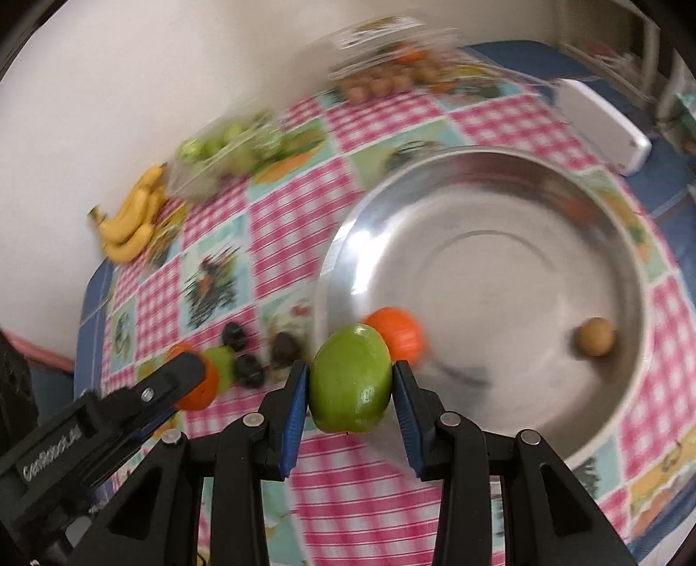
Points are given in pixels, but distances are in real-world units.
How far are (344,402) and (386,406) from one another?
19 mm

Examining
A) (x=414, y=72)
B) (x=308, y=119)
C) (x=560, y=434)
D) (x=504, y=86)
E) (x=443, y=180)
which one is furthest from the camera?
(x=308, y=119)

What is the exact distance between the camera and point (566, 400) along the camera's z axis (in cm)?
12.1

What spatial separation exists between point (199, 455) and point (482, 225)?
215 millimetres

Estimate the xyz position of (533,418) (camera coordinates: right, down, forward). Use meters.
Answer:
(0.116, 0.082, 0.127)

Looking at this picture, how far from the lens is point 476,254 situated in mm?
183

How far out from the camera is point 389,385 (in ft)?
0.343

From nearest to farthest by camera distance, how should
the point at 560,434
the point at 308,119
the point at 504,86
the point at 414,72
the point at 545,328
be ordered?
the point at 560,434 < the point at 545,328 < the point at 504,86 < the point at 414,72 < the point at 308,119

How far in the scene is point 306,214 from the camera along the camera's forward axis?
0.840ft

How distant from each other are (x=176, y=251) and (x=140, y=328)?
0.127 m

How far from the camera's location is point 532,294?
0.157 m

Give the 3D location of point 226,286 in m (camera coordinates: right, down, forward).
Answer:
(-0.126, 0.002, 0.265)

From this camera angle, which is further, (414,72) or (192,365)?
(414,72)

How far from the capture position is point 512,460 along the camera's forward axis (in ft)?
0.196

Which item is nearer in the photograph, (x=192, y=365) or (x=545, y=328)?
(x=192, y=365)

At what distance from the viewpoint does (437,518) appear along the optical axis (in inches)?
4.79

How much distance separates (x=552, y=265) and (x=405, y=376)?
14.4 centimetres

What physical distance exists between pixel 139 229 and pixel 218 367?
14.06 inches

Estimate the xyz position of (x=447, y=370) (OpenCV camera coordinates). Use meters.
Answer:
(0.064, 0.055, 0.162)

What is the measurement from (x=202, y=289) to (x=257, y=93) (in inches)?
12.38

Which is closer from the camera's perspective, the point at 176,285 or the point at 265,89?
the point at 176,285

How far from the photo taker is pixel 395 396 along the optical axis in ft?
0.334

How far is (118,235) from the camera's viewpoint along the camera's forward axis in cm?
36.1
